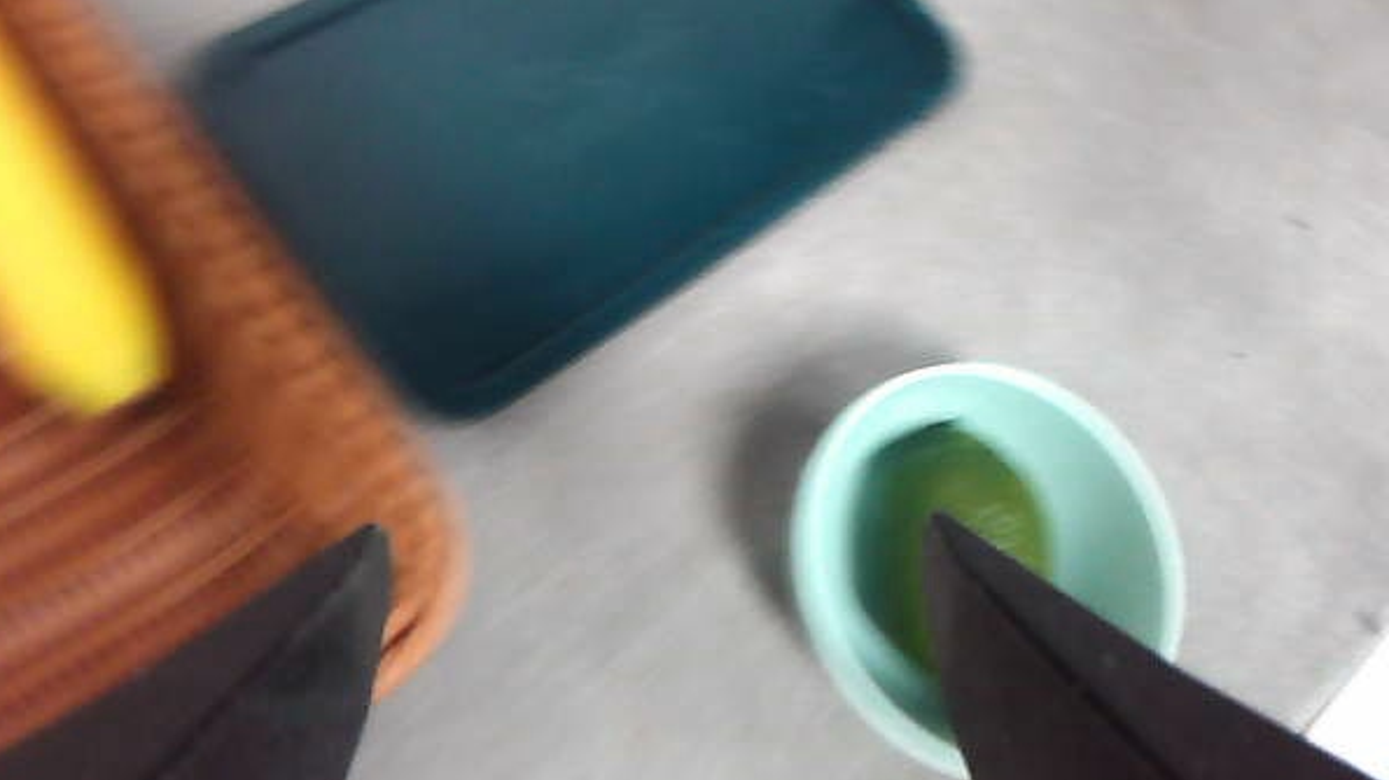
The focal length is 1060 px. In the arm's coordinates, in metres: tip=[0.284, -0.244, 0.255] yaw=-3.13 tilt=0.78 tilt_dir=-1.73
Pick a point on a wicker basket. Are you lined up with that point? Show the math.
Wicker basket: pixel (68, 545)
Spot straight below the gripper: (544, 684)
Error right in the picture ≈ -0.141 m
Error up in the picture ≈ 0.038 m
Picture right, in the arm's axes = (cos(yaw), sin(yaw)) = (cos(-3.13), sin(-3.13)) = (-1.000, -0.012)
Picture up, in the arm's axes = (-sin(yaw), cos(yaw)) = (0.012, -1.000)
Move = error right · picture right + error up · picture up = -0.141 · (-1.000, -0.012) + 0.038 · (0.012, -1.000) = (0.141, -0.036) m
Goal = tip + move = (0.284, -0.244) + (0.141, -0.036) = (0.425, -0.280) m
Distance to move = √(0.141² + (-0.036)²) = 0.146 m
Lined up (within 0.02 m)? 0.146 ≥ 0.02, so no
